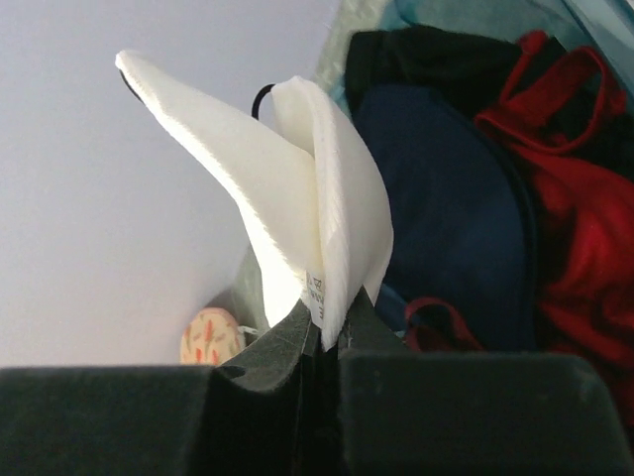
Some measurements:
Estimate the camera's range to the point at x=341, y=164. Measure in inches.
That's 4.7in.

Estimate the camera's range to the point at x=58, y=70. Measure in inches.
That's 13.8in.

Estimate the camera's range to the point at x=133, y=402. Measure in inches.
That's 1.3in.

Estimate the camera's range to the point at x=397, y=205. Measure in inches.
That's 9.3in.

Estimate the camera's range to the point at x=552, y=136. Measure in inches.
That's 7.4in.

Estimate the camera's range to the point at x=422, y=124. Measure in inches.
That's 8.5in.

